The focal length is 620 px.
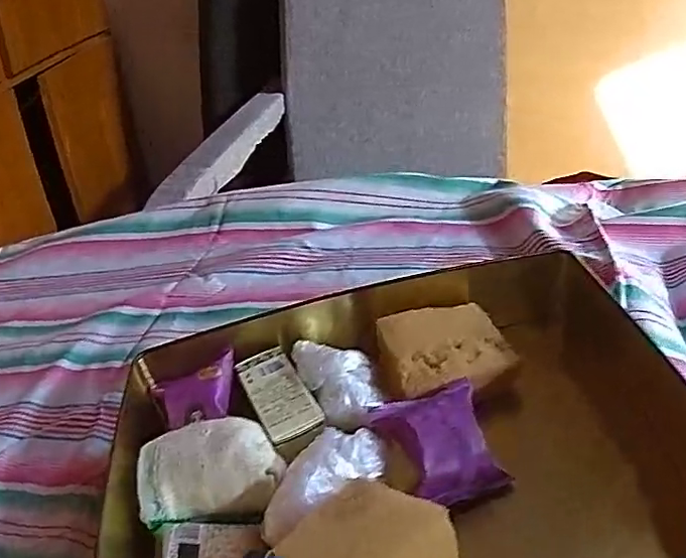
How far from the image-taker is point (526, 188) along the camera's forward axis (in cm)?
52.5

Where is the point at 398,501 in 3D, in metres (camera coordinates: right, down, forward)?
(0.021, 0.090, 0.240)

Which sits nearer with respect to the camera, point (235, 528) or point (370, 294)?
point (235, 528)

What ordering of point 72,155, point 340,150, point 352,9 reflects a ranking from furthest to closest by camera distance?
1. point 72,155
2. point 340,150
3. point 352,9

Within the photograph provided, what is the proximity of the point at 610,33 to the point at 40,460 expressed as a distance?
95.4 cm

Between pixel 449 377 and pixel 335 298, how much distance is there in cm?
8.7

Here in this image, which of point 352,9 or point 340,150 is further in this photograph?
point 340,150

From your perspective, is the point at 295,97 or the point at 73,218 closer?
the point at 295,97

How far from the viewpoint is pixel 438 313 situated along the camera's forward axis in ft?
1.168

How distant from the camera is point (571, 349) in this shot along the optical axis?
36.0 centimetres

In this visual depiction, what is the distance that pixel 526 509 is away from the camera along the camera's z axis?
0.273 meters

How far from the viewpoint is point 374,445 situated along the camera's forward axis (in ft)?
0.936

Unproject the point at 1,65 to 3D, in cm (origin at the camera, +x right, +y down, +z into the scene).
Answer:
(-65.0, -41.5, 98.3)

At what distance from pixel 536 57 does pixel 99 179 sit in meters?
0.904

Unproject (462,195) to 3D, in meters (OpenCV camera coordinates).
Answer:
(0.106, -0.076, 0.553)

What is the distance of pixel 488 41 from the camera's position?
938mm

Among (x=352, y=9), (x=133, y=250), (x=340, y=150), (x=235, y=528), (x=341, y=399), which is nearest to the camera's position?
(x=235, y=528)

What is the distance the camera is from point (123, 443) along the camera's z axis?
30.4 centimetres

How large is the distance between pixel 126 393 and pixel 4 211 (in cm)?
87.9

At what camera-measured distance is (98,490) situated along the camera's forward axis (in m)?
0.342

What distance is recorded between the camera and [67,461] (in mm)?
369

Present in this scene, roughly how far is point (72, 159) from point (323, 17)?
0.563 meters

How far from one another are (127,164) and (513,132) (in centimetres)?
88.4
